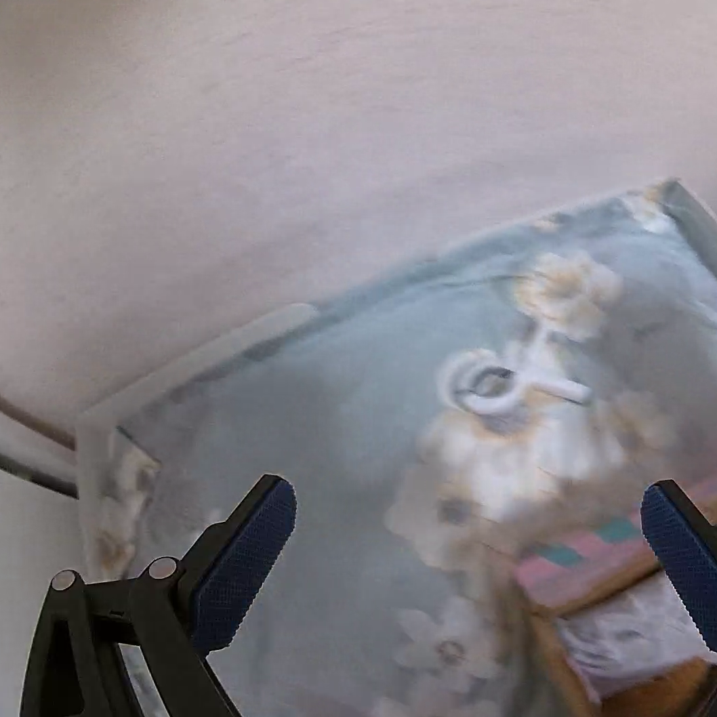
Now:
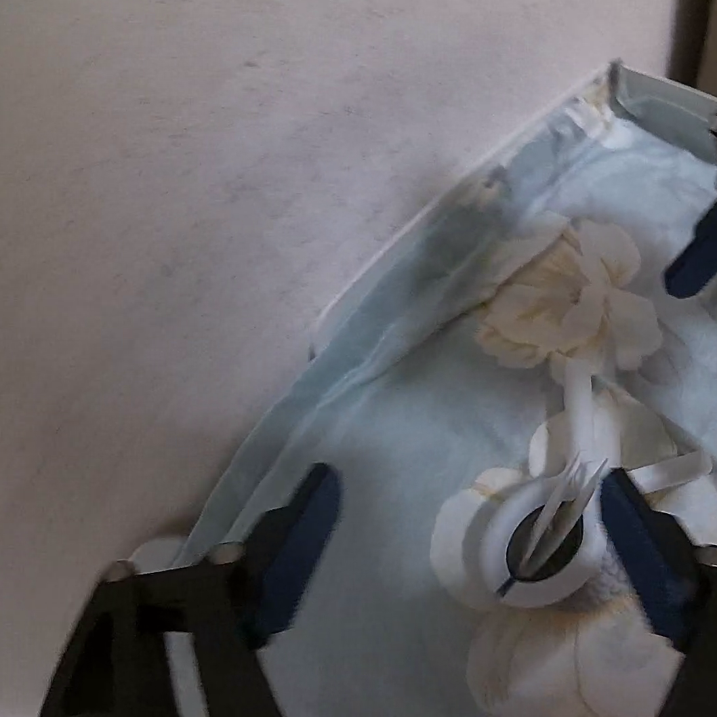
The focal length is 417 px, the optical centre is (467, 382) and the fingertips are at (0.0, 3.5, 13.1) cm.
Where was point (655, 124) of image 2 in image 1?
[686, 227]
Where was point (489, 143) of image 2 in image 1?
[567, 200]
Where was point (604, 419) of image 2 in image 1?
[547, 354]
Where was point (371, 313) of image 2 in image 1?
[468, 255]
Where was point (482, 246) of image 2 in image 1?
[538, 249]
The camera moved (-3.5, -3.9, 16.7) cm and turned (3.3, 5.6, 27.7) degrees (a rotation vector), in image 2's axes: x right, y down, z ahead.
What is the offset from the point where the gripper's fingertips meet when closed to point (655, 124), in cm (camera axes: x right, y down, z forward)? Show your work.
Match in image 1: (686, 227)
Lens distortion: too large to triangulate
Depth by eye ≈ 22.3 cm
Right of the camera ≈ 12.8 cm
Down from the camera ≈ -17.6 cm
From the fingertips = (right, down, depth) - fingertips = (12.8, -17.6, 22.3) - (0.0, 3.5, 13.1) = (12.8, -21.1, 9.2) cm
Would the fingertips close on that exact spot? no
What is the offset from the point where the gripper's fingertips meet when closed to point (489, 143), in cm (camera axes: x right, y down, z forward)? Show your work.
Match in image 1: (567, 200)
Lens distortion: too large to triangulate
Depth by eye ≈ 19.3 cm
Right of the camera ≈ 1.2 cm
Down from the camera ≈ -12.6 cm
From the fingertips = (right, down, depth) - fingertips = (1.2, -12.6, 19.3) - (0.0, 3.5, 13.1) = (1.2, -16.1, 6.2) cm
Would the fingertips close on that exact spot? no
